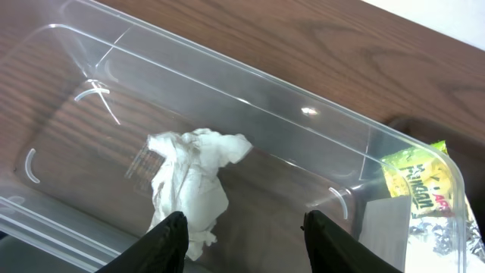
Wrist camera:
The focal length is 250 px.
From the fingertips, the distance to the white tissue comes to 0.125 metres.
